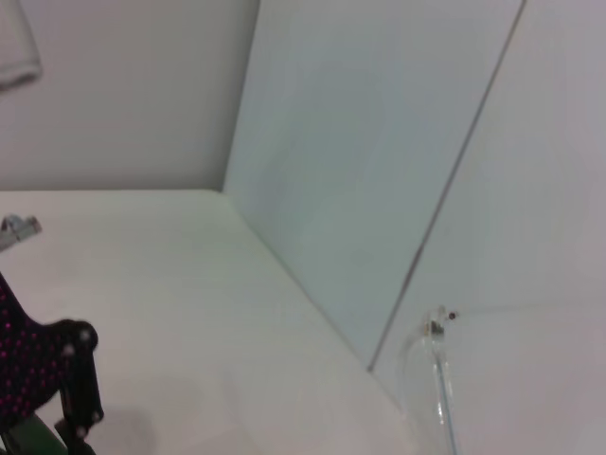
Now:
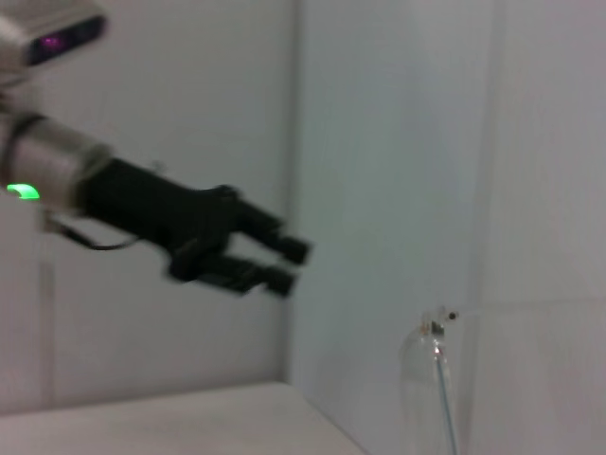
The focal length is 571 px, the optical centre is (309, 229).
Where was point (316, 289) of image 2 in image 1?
[276, 102]
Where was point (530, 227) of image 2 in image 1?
[570, 79]
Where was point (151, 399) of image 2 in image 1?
[73, 197]
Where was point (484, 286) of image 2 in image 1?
[485, 142]
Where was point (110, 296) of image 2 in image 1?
[20, 71]
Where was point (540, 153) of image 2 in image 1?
out of view
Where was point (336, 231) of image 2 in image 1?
[311, 35]
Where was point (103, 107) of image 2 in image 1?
out of view
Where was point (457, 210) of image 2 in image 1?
[476, 38]
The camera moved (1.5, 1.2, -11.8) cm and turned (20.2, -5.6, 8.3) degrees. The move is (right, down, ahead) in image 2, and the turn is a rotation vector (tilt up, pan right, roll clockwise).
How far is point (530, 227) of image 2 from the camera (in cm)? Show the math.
Match in image 1: (570, 79)
Lens distortion: small
Without the rotation = (570, 79) rotated by (-20.2, 5.6, -8.3) degrees = (618, 241)
Disparity in x = 618 - 530 = 88 px
Pixels from centre = 618 - 309 = 309 px
Depth = (focal length × move right - pixels from centre × move ahead) / disparity = (571 × 1.5 - 309 × (-11.8)) / 88 = (856.5 - (-3646.2)) / 88 = 4502.7 / 88 = 51.2 cm
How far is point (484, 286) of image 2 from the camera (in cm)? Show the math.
Match in image 1: (485, 142)
Lens distortion: small
Without the rotation = (485, 142) rotated by (-20.2, 5.6, -8.3) degrees = (549, 316)
Disparity in x = 549 - 484 = 65 px
Pixels from centre = 549 - 309 = 240 px
Depth = (focal length × move right - pixels from centre × move ahead) / disparity = (571 × 1.5 - 240 × (-11.8)) / 65 = (856.5 - (-2832)) / 65 = 3688.5 / 65 = 56.7 cm
